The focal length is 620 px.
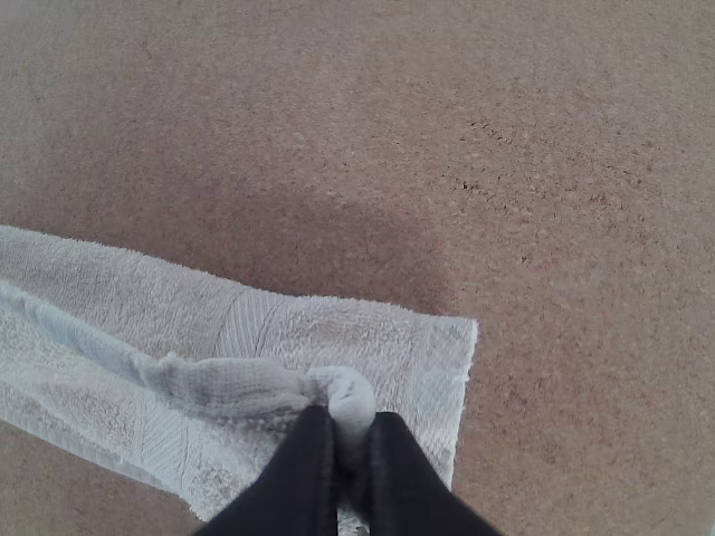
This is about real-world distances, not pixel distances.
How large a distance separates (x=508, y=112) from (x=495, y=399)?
0.363ft

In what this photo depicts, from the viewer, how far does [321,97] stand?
24.6 cm

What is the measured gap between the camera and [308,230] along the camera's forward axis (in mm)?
239

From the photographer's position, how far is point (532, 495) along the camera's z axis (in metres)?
0.208

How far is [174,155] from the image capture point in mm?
257

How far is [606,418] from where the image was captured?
8.12 inches

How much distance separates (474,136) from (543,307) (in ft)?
0.233

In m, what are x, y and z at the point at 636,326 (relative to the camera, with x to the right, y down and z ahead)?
(0.100, 0.017, 0.209)

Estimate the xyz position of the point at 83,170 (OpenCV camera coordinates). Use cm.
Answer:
(-13.8, -5.5, 26.7)

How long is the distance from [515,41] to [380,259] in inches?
4.27

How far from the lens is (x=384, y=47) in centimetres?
24.4

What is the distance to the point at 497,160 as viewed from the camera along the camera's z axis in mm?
228

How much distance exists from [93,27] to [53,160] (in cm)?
8.1

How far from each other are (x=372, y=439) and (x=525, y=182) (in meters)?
0.168

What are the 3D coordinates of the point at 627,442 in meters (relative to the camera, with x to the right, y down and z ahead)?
(0.097, 0.060, 0.203)

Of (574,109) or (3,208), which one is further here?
(3,208)

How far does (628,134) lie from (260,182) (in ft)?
0.494

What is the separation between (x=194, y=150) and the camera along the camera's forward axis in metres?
0.255

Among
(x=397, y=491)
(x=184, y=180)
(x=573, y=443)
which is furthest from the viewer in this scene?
(x=184, y=180)

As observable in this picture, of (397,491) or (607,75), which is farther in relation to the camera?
(607,75)

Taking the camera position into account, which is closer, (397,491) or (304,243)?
(397,491)

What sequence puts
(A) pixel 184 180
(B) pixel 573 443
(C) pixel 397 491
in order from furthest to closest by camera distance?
(A) pixel 184 180 → (B) pixel 573 443 → (C) pixel 397 491

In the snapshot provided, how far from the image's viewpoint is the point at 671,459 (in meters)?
0.198
